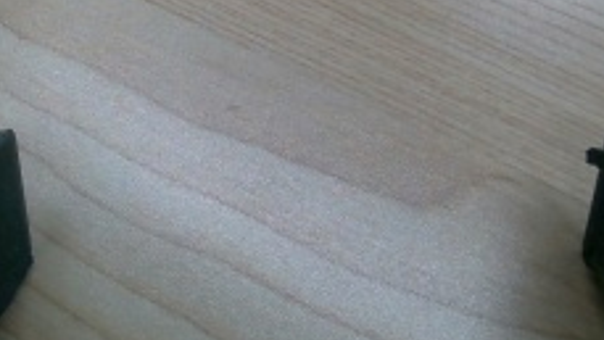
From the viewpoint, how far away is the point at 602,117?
0.368ft

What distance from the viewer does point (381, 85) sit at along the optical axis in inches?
4.37

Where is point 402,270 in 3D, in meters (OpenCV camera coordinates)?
(0.016, 0.016, 0.099)

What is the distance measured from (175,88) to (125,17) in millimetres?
20

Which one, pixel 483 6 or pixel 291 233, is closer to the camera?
pixel 291 233

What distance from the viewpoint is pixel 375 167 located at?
0.344ft

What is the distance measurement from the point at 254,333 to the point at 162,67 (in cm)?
5.2

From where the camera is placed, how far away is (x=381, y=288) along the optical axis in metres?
0.097

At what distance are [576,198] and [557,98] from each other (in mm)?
20

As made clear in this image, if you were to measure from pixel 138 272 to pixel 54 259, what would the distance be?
0.015 metres

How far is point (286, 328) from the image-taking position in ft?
0.308

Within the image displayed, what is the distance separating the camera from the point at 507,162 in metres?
0.107

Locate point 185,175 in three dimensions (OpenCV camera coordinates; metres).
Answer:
(-0.021, 0.001, 0.101)

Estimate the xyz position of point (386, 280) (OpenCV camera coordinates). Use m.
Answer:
(0.014, 0.018, 0.098)

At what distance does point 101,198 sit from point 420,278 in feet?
0.184

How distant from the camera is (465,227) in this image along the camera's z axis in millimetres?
102

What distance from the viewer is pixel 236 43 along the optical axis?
11.2cm

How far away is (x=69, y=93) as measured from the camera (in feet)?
0.346

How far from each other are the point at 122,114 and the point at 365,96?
46 millimetres
